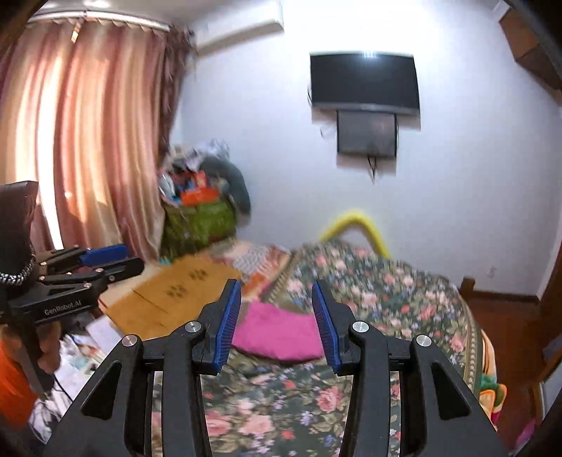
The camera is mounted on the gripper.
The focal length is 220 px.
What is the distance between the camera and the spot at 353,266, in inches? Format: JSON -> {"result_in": 29}
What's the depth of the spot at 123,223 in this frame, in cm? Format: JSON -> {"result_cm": 137}
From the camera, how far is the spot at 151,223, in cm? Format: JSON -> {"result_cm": 152}
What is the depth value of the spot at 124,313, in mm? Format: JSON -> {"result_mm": 605}
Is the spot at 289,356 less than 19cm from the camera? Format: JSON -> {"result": false}
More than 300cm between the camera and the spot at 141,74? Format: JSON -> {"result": false}
